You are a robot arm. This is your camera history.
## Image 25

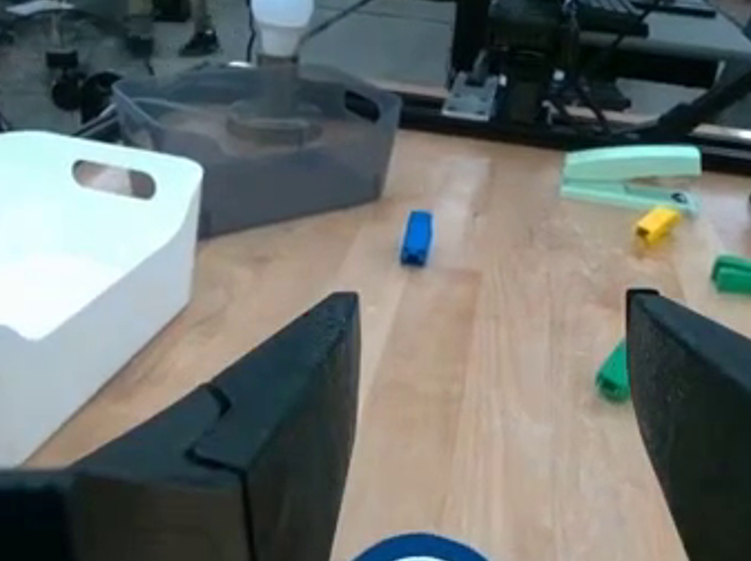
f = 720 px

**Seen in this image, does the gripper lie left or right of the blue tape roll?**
Right

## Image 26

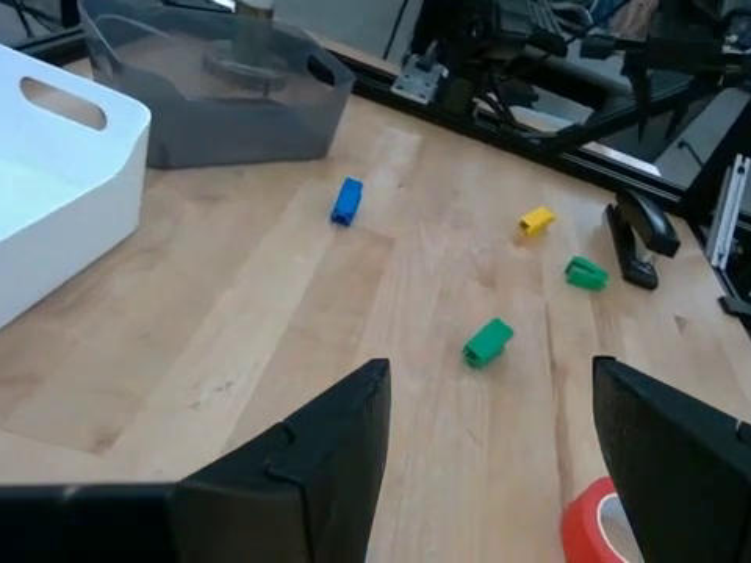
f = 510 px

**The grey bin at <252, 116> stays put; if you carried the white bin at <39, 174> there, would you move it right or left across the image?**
Right

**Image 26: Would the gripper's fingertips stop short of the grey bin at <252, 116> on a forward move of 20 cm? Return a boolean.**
True

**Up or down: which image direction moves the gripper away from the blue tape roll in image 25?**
Up

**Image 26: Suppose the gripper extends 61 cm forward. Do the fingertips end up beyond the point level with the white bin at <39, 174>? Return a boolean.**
True

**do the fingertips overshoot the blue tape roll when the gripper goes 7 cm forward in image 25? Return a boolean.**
False

